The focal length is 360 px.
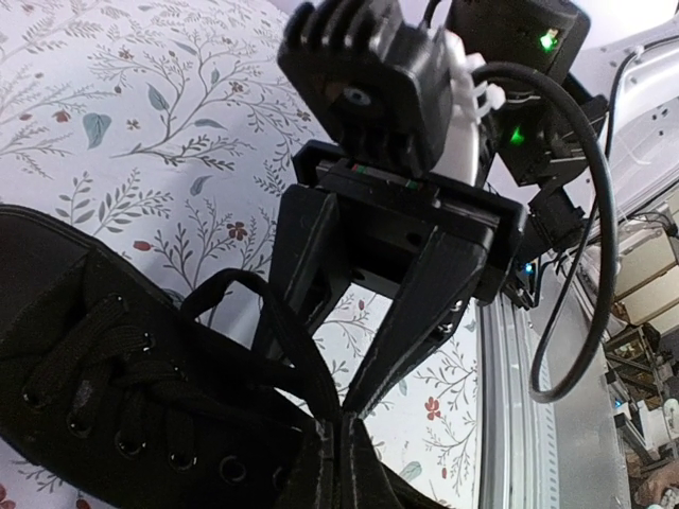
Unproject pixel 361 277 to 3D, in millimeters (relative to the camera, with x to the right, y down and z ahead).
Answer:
(12, 13, 174)

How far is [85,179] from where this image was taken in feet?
0.538

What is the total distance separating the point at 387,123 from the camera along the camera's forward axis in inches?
3.25

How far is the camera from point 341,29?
0.206 feet

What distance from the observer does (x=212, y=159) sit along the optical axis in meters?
0.235

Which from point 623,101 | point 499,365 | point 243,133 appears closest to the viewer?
point 623,101

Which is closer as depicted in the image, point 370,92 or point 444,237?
point 370,92

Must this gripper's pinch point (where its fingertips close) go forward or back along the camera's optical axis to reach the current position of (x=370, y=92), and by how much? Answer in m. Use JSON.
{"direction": "back", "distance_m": 0.021}

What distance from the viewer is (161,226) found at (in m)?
0.184

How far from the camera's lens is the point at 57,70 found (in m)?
0.179

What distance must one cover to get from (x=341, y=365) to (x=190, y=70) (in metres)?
0.267

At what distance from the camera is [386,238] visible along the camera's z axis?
14.1 cm

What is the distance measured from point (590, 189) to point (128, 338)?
1.561 ft

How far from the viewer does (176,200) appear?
0.198 metres

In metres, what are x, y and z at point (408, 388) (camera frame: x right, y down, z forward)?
(0.051, 0.097, 0.237)

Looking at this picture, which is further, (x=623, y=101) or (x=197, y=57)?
(x=197, y=57)

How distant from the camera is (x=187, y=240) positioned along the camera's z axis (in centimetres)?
19.0

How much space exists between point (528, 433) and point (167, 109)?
441 mm

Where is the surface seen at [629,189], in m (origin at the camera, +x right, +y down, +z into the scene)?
(0.612, -0.126, 0.577)

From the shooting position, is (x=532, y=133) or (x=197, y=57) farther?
(x=197, y=57)

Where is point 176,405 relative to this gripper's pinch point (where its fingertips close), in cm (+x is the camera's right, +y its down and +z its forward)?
(-4.9, -0.4, 0.3)

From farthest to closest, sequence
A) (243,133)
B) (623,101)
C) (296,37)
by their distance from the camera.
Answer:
1. (243,133)
2. (623,101)
3. (296,37)

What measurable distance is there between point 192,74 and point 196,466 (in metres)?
0.291

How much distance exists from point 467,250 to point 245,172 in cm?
18.0

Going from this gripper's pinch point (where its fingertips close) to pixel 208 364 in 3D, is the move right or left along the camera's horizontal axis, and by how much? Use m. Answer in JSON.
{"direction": "left", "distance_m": 0.048}

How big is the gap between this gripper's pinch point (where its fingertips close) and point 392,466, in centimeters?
13.1

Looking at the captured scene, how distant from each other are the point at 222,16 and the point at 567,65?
1.278 feet
